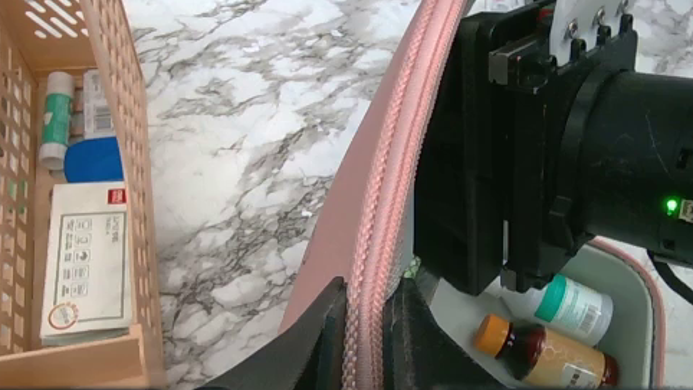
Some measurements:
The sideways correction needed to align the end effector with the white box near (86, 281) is 19.4 cm to the left.
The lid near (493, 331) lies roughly 27.8 cm from the fingertips.
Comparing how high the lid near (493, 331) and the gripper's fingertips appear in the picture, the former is lower.
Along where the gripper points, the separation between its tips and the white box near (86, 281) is 12.3 cm.
